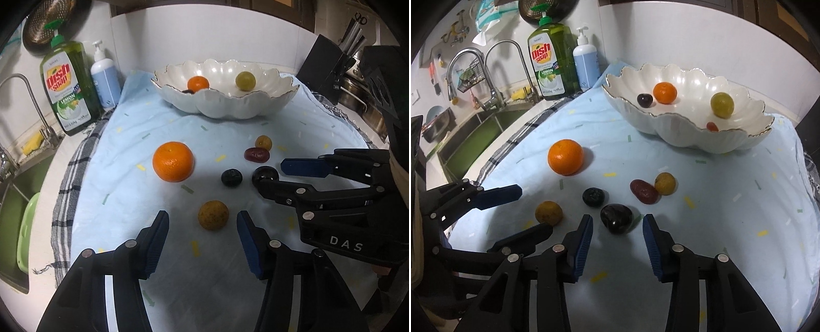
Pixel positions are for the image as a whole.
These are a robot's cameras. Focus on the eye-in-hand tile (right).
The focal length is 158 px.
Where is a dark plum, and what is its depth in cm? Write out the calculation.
Pixel: (616, 218)
Opposite edges: (605, 205), (628, 229)
Size in pixels = sqrt((628 - 605)^2 + (229 - 205)^2) = 33 px
Real size: about 2.8 cm
Distance from the camera = focal length * real size / size in pixels = 158 * 2.8 / 33 = 13.4 cm
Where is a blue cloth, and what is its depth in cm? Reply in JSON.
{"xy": [730, 230], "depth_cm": 11.9}
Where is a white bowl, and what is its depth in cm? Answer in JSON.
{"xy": [692, 139], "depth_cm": 14.7}
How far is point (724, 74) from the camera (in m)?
0.26
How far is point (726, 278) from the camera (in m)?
0.05
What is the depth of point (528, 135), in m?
0.26
